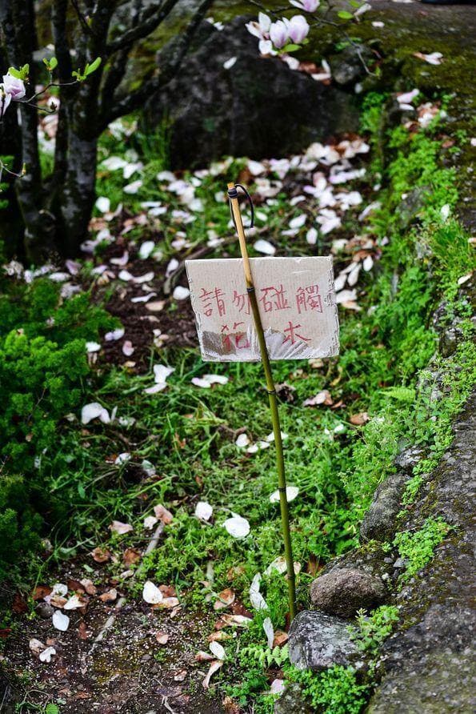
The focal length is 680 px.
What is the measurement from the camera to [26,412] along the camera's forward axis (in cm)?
261

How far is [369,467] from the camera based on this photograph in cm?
248

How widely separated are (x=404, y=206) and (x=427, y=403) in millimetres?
1573

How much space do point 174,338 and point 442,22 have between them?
10.6 feet

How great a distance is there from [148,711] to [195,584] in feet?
1.68

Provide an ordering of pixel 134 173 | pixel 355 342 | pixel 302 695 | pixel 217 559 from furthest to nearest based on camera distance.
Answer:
pixel 134 173 → pixel 355 342 → pixel 217 559 → pixel 302 695

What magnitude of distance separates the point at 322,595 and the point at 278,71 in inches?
149

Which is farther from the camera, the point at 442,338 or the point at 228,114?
the point at 228,114

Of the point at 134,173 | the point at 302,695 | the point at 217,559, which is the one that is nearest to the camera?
the point at 302,695

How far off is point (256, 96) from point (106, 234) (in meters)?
1.44

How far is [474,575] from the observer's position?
1.84m

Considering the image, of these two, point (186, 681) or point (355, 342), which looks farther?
point (355, 342)

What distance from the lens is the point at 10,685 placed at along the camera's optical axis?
7.04 feet

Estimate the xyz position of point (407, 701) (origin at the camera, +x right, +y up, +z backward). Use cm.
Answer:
(40, -82, -161)

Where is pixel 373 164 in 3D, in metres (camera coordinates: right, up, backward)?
(0.88, 1.25, -4.39)

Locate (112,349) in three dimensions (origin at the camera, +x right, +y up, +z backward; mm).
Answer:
(-671, 41, -3627)

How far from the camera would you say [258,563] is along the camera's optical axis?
102 inches

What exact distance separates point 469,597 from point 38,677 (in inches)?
55.3

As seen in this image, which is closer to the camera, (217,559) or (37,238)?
(217,559)

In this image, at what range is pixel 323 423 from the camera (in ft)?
9.95

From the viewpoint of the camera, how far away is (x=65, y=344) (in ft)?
9.34

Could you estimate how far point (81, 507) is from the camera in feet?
9.47

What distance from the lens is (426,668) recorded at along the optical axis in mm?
1674
